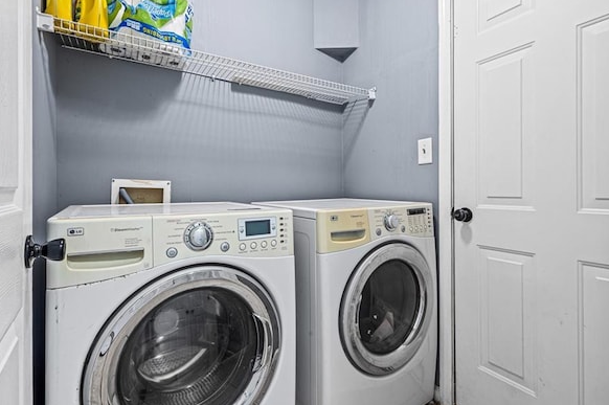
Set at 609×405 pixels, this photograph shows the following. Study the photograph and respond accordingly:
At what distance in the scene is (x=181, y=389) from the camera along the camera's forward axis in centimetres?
114

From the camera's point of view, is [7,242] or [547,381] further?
[547,381]

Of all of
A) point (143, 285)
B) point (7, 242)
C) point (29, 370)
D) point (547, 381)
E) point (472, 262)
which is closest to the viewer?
point (7, 242)

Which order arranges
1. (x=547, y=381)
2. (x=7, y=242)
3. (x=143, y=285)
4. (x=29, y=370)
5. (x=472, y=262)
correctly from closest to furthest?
(x=7, y=242), (x=29, y=370), (x=143, y=285), (x=547, y=381), (x=472, y=262)

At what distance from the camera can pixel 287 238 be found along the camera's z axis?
122 cm

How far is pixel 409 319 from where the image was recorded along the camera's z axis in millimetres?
1529

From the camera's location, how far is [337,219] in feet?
4.21

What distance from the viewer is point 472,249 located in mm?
1491

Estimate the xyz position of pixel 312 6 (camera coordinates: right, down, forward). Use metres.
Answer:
(0.05, -1.24, 2.15)

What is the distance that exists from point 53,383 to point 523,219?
62.7 inches

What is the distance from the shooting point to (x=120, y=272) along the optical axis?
3.11ft

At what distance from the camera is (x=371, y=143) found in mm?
2068

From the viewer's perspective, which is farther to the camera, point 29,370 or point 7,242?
point 29,370

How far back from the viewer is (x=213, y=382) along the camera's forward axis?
1.17 m

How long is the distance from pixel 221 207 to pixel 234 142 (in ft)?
2.04

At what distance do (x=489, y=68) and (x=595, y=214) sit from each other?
692 millimetres

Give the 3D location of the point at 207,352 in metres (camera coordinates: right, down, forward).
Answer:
(-0.32, 0.50, 1.17)

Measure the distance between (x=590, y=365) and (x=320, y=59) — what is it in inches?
79.6

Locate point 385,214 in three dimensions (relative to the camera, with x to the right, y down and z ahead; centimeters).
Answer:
(34, 5, 142)

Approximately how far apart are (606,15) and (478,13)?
1.59 feet

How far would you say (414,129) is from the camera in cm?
177

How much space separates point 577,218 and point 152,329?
1430mm

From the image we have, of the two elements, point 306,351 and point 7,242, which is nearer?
point 7,242
